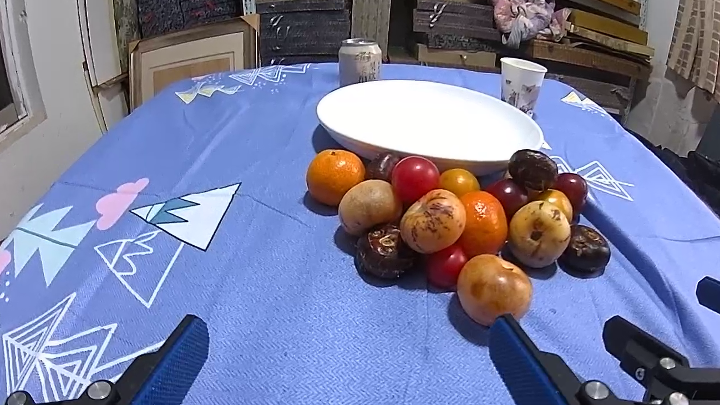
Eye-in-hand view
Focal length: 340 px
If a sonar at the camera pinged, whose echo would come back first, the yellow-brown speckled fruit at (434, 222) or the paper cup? The yellow-brown speckled fruit.
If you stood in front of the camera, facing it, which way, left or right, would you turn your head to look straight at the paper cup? Left.
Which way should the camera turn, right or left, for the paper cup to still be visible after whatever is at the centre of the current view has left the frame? Right.
